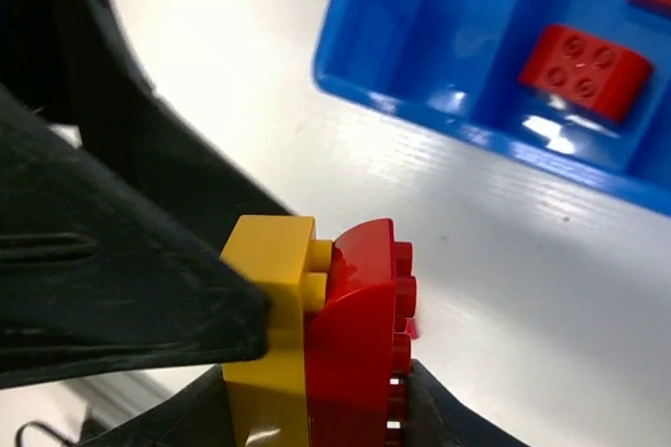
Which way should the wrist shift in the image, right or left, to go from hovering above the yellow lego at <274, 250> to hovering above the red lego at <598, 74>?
right

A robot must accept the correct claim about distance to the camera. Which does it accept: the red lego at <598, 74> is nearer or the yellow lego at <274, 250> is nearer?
the yellow lego is nearer

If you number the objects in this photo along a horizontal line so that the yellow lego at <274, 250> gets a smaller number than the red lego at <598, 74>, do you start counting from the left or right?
left

